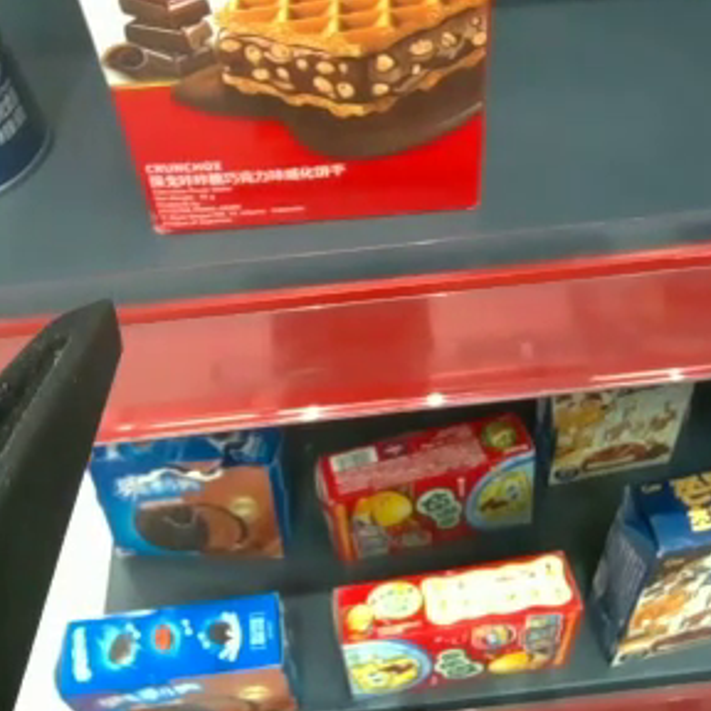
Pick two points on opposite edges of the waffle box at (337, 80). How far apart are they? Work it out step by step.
Real size ≈ 9.4 cm
Opposite edges: (107, 80), (485, 80)
Size in pixels = 485 - 107 = 378 px
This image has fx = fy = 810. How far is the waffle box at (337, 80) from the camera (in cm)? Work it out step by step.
Depth = focal length * real size / size in pixels = 810 * 9.4 / 378 = 20.1 cm
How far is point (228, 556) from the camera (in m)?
0.601
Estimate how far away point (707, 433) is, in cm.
62.5
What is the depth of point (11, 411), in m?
0.100
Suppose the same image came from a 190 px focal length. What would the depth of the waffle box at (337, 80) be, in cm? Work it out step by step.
Depth = focal length * real size / size in pixels = 190 * 9.4 / 378 = 4.7 cm
